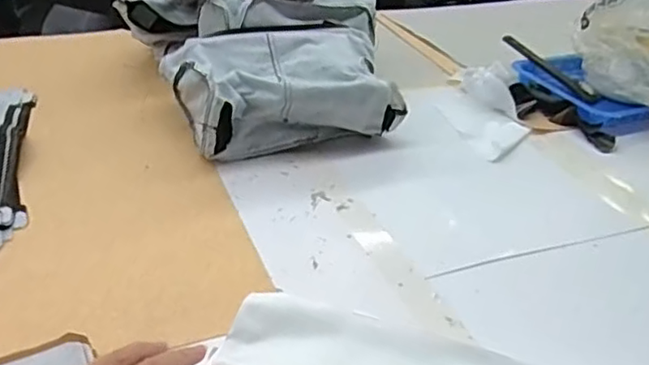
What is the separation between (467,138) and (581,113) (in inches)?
7.69

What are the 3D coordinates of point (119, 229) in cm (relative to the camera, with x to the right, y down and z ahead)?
(-21.5, 5.0, 64.6)

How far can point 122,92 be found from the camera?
35.06 inches

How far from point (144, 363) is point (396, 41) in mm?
881

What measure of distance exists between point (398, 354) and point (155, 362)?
6.63 inches

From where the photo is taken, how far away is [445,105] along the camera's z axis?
935 millimetres

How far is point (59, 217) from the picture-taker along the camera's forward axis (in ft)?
2.174

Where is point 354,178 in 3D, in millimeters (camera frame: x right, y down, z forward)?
(36, -4, 753)

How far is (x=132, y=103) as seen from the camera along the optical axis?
2.822 ft

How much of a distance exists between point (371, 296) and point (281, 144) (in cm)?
28.9

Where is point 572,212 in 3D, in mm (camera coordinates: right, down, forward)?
(293, 35, 728)

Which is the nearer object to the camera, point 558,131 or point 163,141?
point 163,141

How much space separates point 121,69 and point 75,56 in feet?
0.377

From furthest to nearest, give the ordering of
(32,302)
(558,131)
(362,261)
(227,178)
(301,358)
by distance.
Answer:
1. (558,131)
2. (227,178)
3. (362,261)
4. (32,302)
5. (301,358)

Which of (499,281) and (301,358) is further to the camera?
(499,281)

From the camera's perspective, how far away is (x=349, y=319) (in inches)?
18.22

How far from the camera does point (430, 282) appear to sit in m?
0.609

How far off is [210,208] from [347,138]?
0.224 meters

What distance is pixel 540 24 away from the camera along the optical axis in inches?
51.99

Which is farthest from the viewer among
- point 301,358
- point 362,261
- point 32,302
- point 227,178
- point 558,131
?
point 558,131

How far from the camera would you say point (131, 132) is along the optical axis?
810 millimetres

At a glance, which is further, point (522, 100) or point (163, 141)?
point (522, 100)

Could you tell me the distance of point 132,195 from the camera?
702 millimetres
